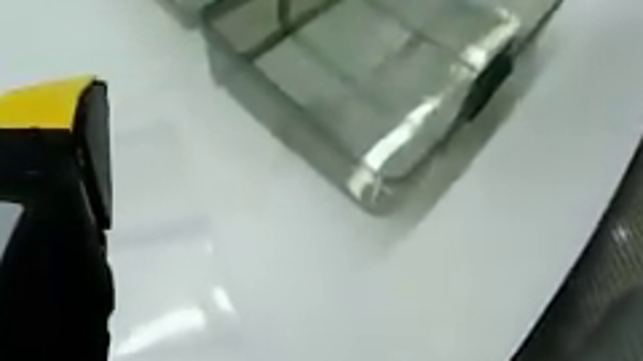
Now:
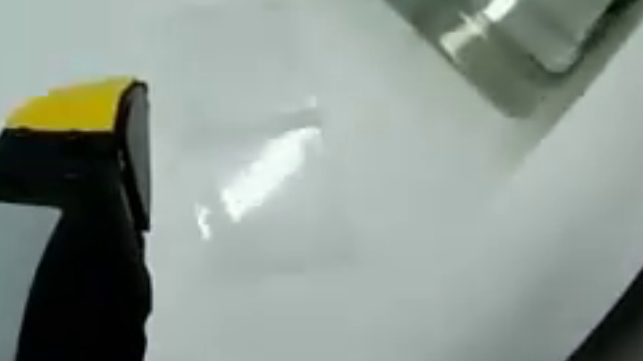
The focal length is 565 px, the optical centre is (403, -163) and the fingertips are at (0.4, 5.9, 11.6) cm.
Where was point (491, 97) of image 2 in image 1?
[357, 200]
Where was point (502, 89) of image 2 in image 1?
[366, 193]
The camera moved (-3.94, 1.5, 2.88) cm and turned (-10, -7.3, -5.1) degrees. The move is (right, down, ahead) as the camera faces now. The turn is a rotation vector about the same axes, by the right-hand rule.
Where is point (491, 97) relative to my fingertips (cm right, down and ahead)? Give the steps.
Match in image 1: (357, 200)
Lens distortion: too large to triangulate
Depth ≈ 20.4 cm
Right of the camera ≈ 3.5 cm
Down from the camera ≈ 10.3 cm
From the fingertips = (right, down, depth) − fingertips = (3.5, 10.3, 20.4) − (0.4, 5.9, 11.6) = (3.1, 4.4, 8.8) cm
Would closing now pinch that exact spot? no
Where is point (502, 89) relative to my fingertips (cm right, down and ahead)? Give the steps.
Match in image 1: (366, 193)
Lens distortion: too large to triangulate
Depth ≈ 20.2 cm
Right of the camera ≈ 3.9 cm
Down from the camera ≈ 9.9 cm
From the fingertips = (right, down, depth) − fingertips = (3.9, 9.9, 20.2) − (0.4, 5.9, 11.6) = (3.5, 4.0, 8.6) cm
Would closing now pinch that exact spot? no
